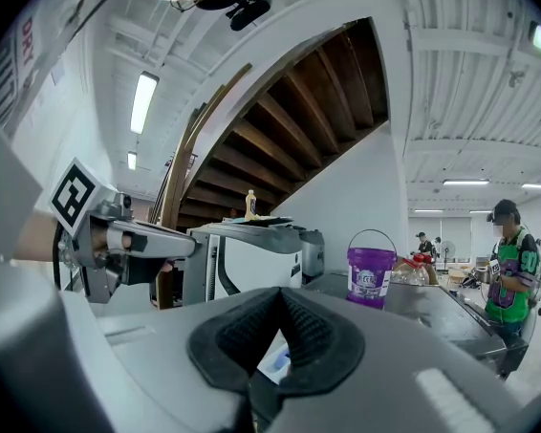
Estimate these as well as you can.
Which is nearer to us in this shot, the point at column 265, row 204 or the point at column 400, row 227?
Options: the point at column 265, row 204 | the point at column 400, row 227
the point at column 400, row 227
Give an estimate of the distance between the point at column 230, row 182 and the point at column 365, row 253.
Options: 1.42 meters | 2.69 meters
1.42 meters
Which is nearer to the camera, would you say: the point at column 365, row 253 or the point at column 286, row 184?
Options: the point at column 365, row 253 | the point at column 286, row 184
the point at column 365, row 253
Give me the range from the camera to the point at column 230, row 182.
Options: 1.51 meters | 1.06 meters | 2.13 meters | 0.75 meters
1.51 meters
How far from the camera would you say the point at column 386, row 100 is?
Options: 0.31 meters | 0.57 meters | 1.92 meters | 1.04 meters
1.04 meters
